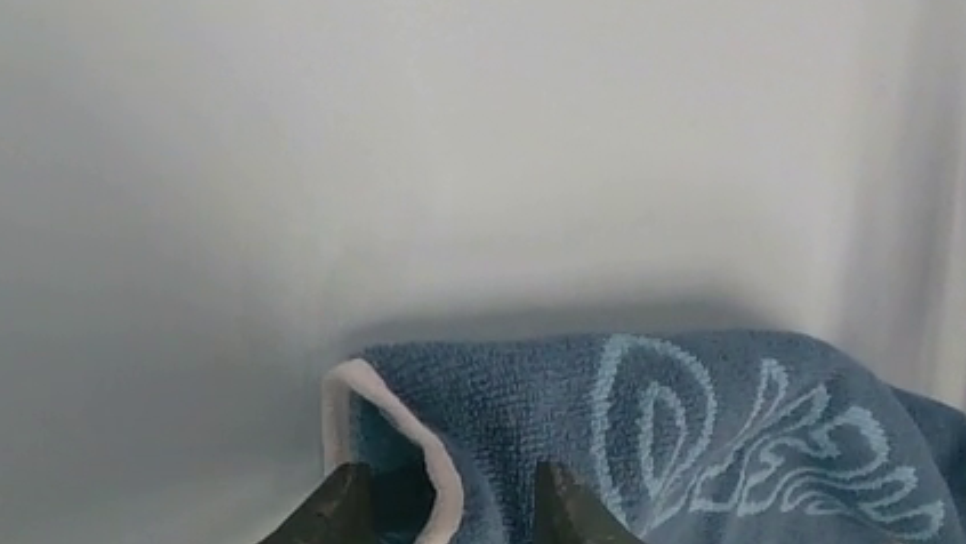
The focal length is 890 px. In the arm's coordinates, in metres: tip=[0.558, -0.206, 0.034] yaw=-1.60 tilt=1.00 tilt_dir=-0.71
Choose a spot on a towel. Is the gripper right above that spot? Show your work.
Towel: pixel (750, 451)
Spot straight below the gripper: (441, 472)
Offset right in the picture ≈ 0.119 m
Offset up in the picture ≈ -0.021 m (as if seen from straight overhead; perspective puts the point's pixel above the landing spot)
Picture right, in the arm's axes = (cos(yaw), sin(yaw)) = (cos(-1.60), sin(-1.60)) = (-0.029, -1.000)
Picture up, in the arm's axes = (-sin(yaw), cos(yaw)) = (1.000, -0.029)
Move = offset right * picture right + offset up * picture up = 0.119 * (-0.029, -1.000) + (-0.021) * (1.000, -0.029) = (-0.024, -0.118) m
Goal = tip + move = (0.558, -0.206) + (-0.024, -0.118) = (0.534, -0.324) m
Distance to move = sqrt((-0.024)^2 + (-0.118)^2) = 0.120 m
Lined up (within 0.02 m)? 0.120 >= 0.02, so no
